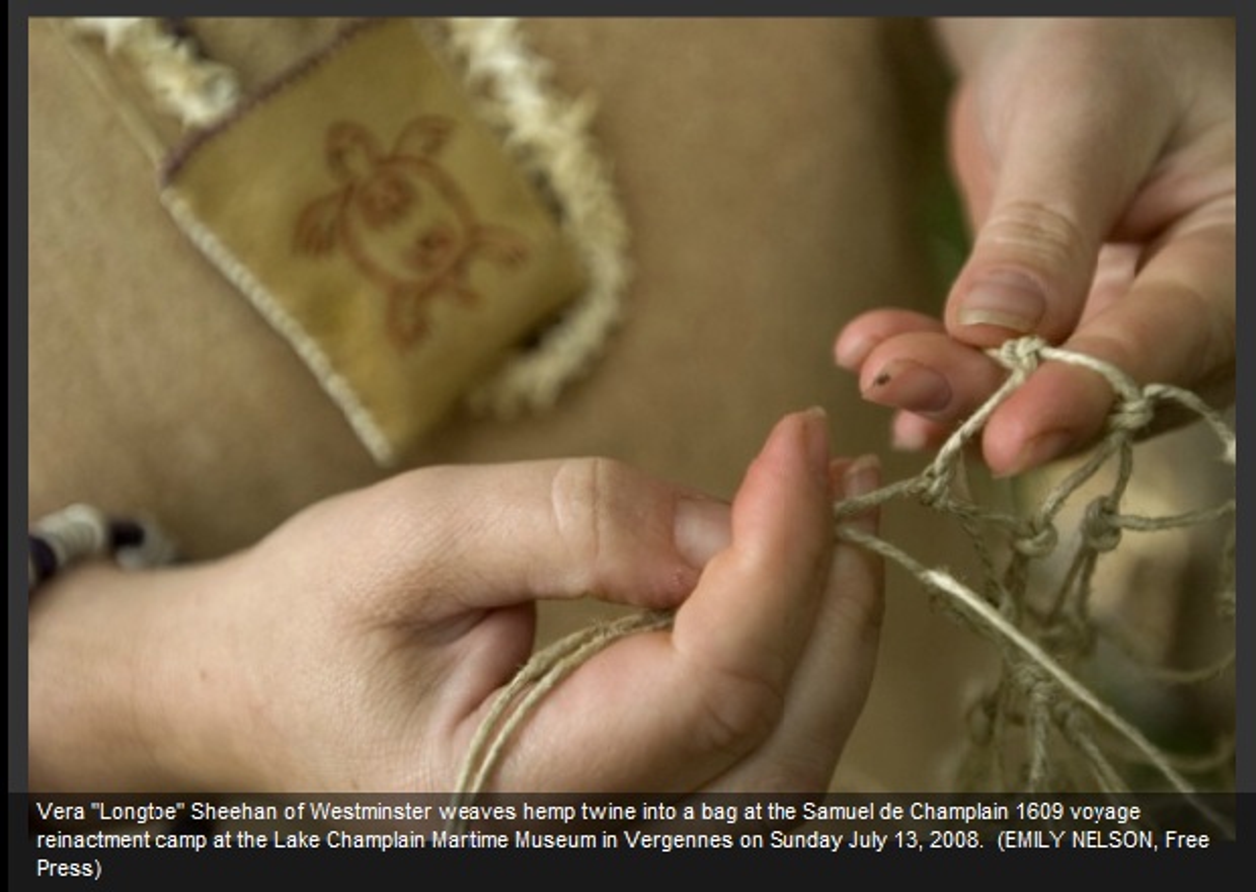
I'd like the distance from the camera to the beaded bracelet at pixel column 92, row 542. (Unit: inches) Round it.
approx. 14 in

